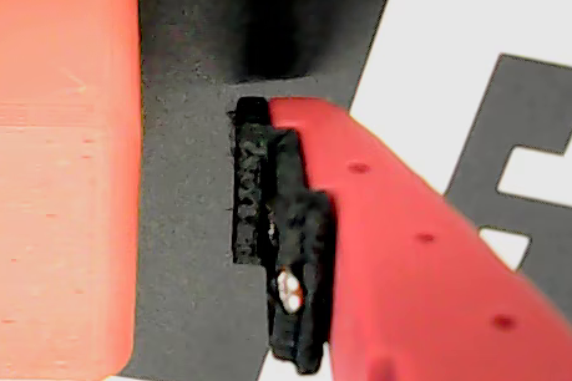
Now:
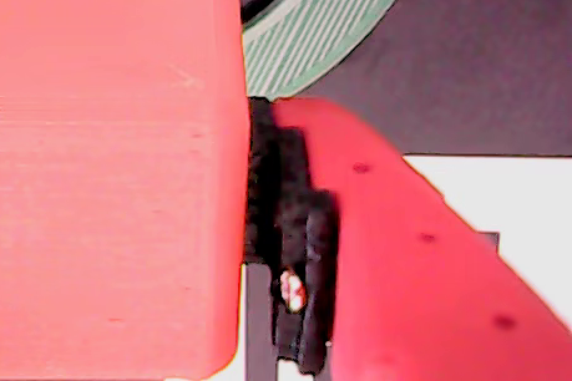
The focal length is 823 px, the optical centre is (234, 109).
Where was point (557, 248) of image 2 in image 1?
out of view
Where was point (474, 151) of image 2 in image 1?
out of view
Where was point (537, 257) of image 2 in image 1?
out of view
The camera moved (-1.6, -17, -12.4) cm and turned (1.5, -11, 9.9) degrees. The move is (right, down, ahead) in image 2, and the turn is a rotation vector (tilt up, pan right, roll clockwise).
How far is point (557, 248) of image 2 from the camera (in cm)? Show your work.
In image 1: out of view, so can't triangulate
Depth ≈ 11.9 cm
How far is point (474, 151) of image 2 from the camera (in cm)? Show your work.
In image 1: out of view, so can't triangulate
Depth ≈ 11.4 cm
